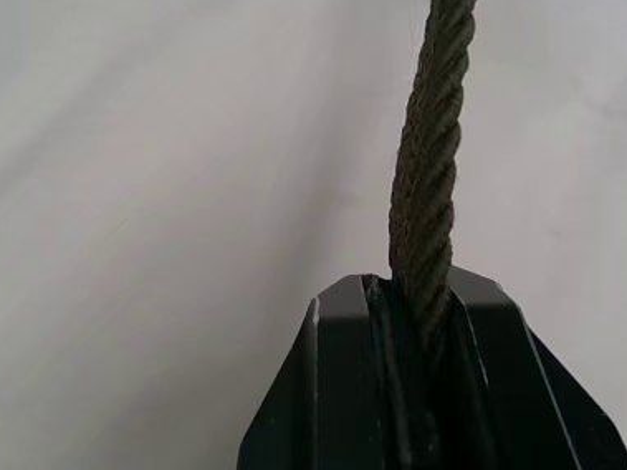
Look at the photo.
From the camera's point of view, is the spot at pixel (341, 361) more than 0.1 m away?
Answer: No.
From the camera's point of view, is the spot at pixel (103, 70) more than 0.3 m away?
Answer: No.
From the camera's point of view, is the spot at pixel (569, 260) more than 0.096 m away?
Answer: Yes.
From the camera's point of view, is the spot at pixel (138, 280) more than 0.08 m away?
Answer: Yes.
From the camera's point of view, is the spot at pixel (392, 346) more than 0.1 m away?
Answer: No.
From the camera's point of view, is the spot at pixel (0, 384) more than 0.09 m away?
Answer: Yes.
